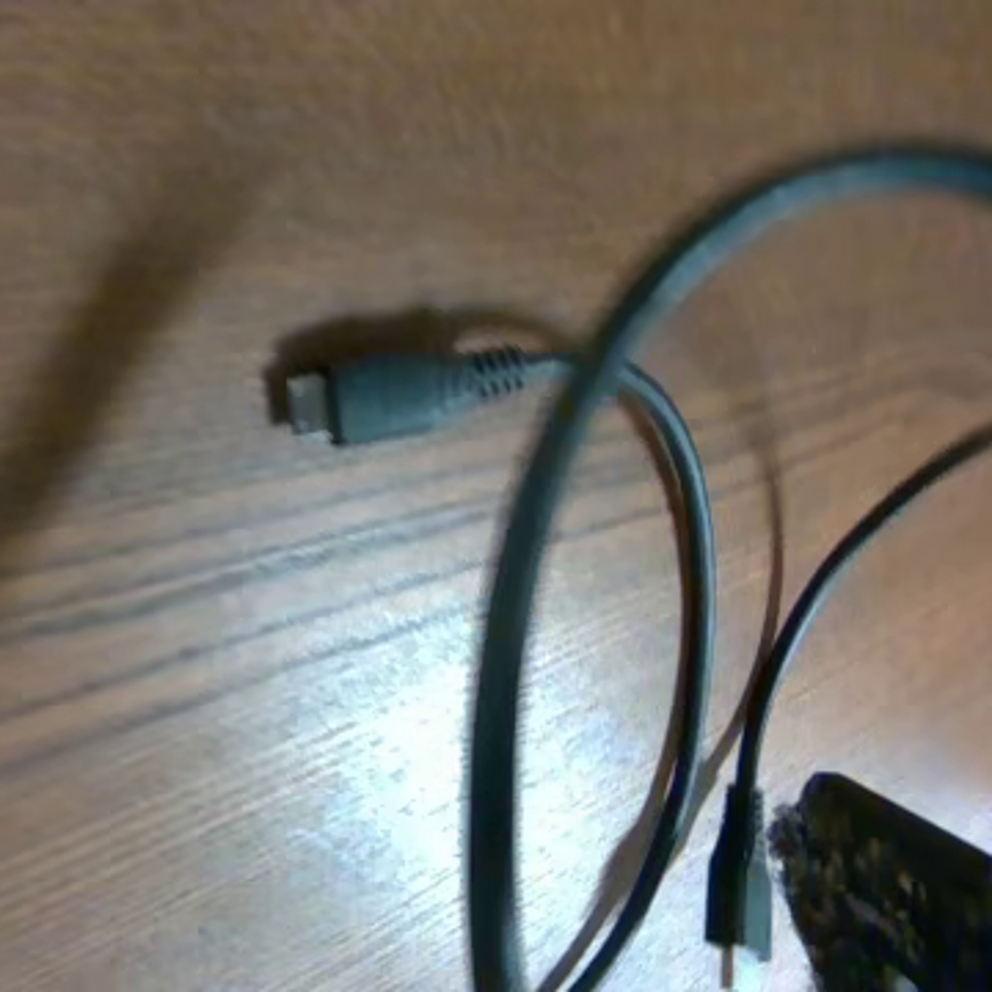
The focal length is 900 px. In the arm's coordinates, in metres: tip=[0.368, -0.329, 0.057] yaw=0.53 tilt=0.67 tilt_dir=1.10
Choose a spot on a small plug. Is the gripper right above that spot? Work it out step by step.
Small plug: at (739, 880)
Going straight down, the gripper lands at: (148, 656)
Gap right in the image ≈ 0.166 m
Gap up in the image ≈ -0.090 m
Image right, in the arm's axes = (cos(yaw), sin(yaw)) = (cos(0.53), sin(0.53)) = (0.863, 0.506)
Image up, in the arm's axes = (-sin(yaw), cos(yaw)) = (-0.506, 0.863)
Move = gap right · image right + gap up · image up = 0.166 · (0.863, 0.506) + (-0.090) · (-0.506, 0.863) = (0.189, 0.006) m
Target = tip + move = (0.368, -0.329) + (0.189, 0.006) = (0.557, -0.323) m
Length of the move = √(0.189² + 0.006²) = 0.189 m
Lined up (within 0.02 m)? 0.189 ≥ 0.02, so no
